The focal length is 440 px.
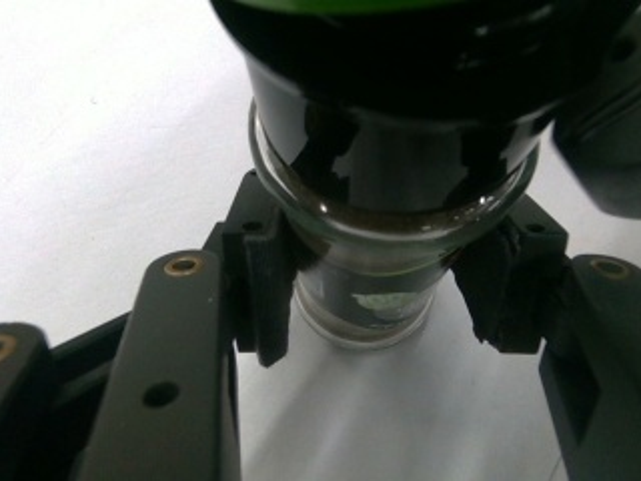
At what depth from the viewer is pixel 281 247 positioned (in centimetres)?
6.8

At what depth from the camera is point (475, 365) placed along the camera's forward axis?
121mm

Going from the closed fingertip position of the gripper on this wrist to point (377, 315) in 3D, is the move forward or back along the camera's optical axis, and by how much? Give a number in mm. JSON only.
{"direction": "back", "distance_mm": 20}

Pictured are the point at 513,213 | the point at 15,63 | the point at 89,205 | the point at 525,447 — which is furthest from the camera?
the point at 15,63

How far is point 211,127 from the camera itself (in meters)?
0.163

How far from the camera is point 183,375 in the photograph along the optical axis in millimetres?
41

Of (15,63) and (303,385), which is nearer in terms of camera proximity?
(303,385)

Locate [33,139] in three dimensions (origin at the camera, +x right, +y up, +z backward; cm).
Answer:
(-10.4, 3.7, -16.3)

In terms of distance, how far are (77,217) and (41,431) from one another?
11.9 cm

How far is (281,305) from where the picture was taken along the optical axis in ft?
0.225

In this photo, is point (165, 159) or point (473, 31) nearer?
point (473, 31)

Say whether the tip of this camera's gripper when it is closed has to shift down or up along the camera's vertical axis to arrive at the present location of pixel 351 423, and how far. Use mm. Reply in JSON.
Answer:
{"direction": "down", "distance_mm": 54}

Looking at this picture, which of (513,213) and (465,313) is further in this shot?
(465,313)

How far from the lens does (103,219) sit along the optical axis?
0.486ft

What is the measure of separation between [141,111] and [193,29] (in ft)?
0.152

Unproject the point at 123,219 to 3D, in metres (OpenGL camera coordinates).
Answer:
(-0.065, 0.007, -0.148)

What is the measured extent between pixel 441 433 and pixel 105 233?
0.120 metres

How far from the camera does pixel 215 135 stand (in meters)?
0.161

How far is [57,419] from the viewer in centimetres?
4.8

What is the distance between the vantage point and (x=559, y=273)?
5.8 centimetres

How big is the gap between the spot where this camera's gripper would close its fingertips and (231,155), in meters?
0.070

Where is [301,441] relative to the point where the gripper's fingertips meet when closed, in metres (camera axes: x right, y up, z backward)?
(-0.016, -0.058, -0.008)

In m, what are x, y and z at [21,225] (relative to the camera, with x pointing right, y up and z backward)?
(-0.099, 0.005, -0.148)

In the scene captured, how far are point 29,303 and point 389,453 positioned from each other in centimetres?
11.5

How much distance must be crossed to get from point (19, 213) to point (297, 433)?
0.385ft

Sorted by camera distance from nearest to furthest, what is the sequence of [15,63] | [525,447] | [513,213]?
1. [513,213]
2. [525,447]
3. [15,63]

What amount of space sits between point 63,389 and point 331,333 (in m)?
0.071
